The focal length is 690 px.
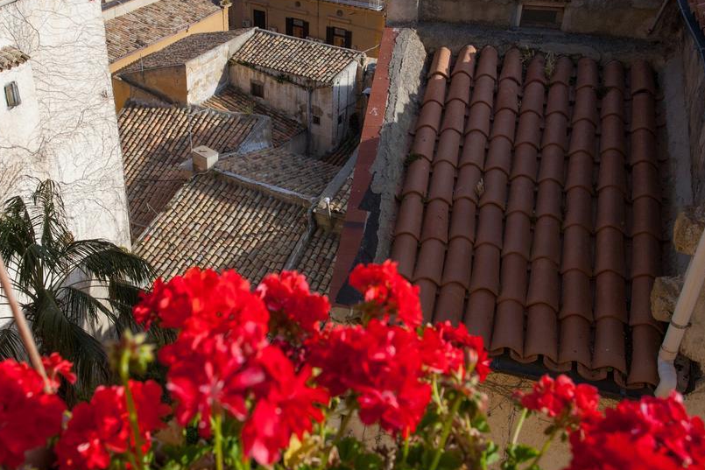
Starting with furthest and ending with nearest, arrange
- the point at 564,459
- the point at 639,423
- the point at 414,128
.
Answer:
1. the point at 414,128
2. the point at 564,459
3. the point at 639,423

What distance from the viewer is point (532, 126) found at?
6159mm

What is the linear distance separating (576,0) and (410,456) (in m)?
5.35

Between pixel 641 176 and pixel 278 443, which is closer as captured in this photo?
pixel 278 443

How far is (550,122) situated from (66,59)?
728 cm

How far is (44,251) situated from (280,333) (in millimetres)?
5109

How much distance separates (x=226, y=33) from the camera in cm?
2410

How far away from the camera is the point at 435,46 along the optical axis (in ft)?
22.7

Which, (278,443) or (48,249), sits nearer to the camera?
(278,443)

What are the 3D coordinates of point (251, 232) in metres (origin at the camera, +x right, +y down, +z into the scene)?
(-2.11, -0.05, 14.47)

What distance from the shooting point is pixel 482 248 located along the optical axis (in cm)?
529

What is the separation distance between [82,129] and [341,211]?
5.19m

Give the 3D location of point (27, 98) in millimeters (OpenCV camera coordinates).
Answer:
(-4357, -1832, 9179)

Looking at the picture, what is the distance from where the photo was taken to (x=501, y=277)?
5163 millimetres

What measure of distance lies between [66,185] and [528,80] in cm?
731

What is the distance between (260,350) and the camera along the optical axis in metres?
1.88

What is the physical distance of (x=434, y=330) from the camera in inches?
114

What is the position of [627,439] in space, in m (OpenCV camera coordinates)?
(0.80, 0.60, 2.05)

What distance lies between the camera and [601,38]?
6.87 metres

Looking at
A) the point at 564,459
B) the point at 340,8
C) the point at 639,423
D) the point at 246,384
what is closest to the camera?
the point at 246,384

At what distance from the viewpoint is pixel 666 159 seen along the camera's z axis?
5.74 metres

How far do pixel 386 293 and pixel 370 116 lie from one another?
322 cm

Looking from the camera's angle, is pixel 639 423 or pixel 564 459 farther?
pixel 564 459
